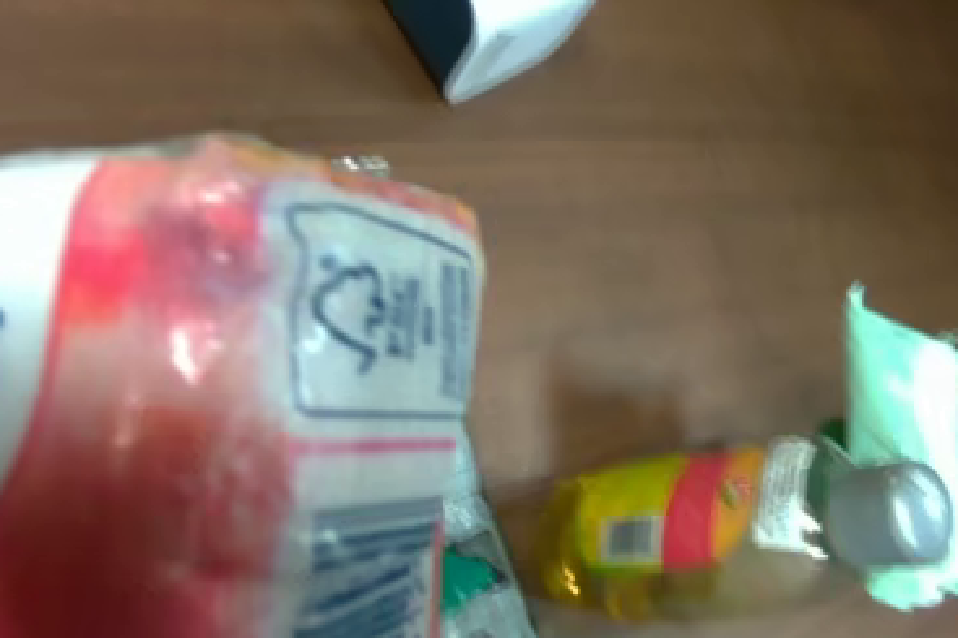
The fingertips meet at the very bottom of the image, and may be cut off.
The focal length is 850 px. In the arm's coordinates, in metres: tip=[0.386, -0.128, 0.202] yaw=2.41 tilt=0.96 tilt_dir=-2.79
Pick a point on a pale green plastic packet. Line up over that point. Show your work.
Pale green plastic packet: pixel (912, 391)
Spot straight below the gripper: (153, 619)
Gap right in the picture ~ 0.257 m
Gap up in the picture ~ 0.091 m
Picture right, in the arm's axes = (cos(yaw), sin(yaw)) = (cos(2.41), sin(2.41)) = (-0.744, 0.668)
Picture up, in the arm's axes = (-sin(yaw), cos(yaw)) = (-0.668, -0.744)
Move = gap right * picture right + gap up * picture up = 0.257 * (-0.744, 0.668) + 0.091 * (-0.668, -0.744) = (-0.252, 0.104) m
New position = tip + move = (0.386, -0.128) + (-0.252, 0.104) = (0.134, -0.024) m
Distance to move = sqrt((-0.252)**2 + 0.104**2) = 0.273 m
Lined up already (within 0.02 m)? 0.273 >= 0.02, so no
